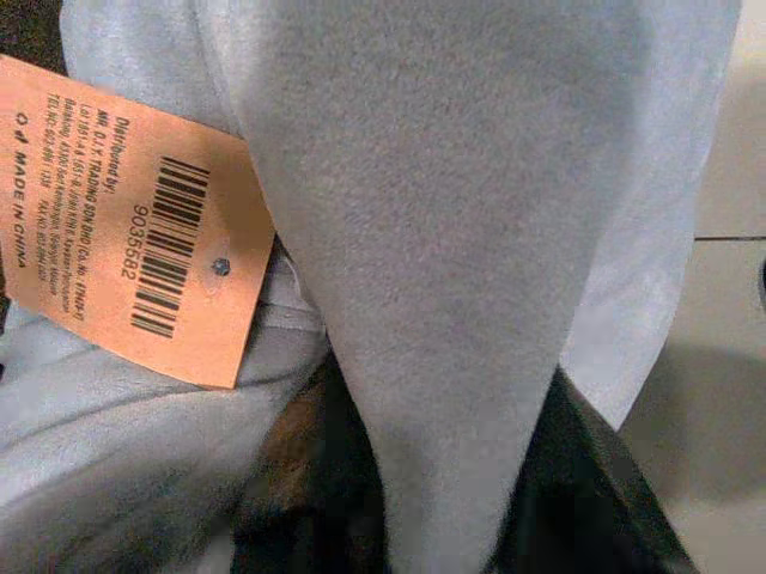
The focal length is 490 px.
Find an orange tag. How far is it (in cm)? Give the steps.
Pixel: (144, 234)
Opposite edges: (77, 334), (157, 110)
Size in the image = √((157 − 77)² + (334 − 110)²) = 238 px
Actual size ≈ 4.3 cm
Depth = focal length × actual size ÷ size in the image = 490 × 4.3 ÷ 238 = 8.9 cm
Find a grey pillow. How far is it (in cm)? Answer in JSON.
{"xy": [454, 239], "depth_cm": 5.6}
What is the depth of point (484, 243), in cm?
5.7
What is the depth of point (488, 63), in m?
0.057
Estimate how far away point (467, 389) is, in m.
0.058
